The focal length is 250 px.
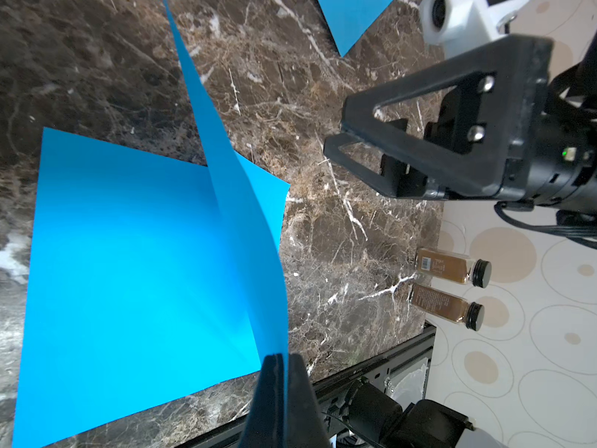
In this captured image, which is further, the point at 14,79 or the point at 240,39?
the point at 240,39

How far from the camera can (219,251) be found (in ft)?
0.733

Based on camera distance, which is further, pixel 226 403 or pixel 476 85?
pixel 226 403

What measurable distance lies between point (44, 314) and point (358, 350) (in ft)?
1.260

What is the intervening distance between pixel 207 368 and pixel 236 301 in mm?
62

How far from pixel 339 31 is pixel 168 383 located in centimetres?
37.2

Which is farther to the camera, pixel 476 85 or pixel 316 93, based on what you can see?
pixel 316 93

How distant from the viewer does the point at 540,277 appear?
0.495 metres

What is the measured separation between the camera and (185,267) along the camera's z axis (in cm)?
20.4

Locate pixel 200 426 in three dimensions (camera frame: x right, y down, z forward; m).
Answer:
(-0.094, 0.180, 0.232)

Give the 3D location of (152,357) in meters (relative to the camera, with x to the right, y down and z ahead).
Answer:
(-0.119, 0.102, 0.195)

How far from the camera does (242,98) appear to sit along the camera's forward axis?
22.0 cm

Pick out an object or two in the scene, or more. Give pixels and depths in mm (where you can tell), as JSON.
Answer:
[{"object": "held blue sheet", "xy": [244, 217]}, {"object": "flat blue sheet", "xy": [128, 272], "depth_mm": 177}]

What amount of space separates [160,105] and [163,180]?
51mm

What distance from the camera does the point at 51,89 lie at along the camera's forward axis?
139mm

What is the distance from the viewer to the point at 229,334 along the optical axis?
241 mm

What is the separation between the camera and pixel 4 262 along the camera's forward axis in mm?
134

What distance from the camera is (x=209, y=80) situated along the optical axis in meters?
0.199
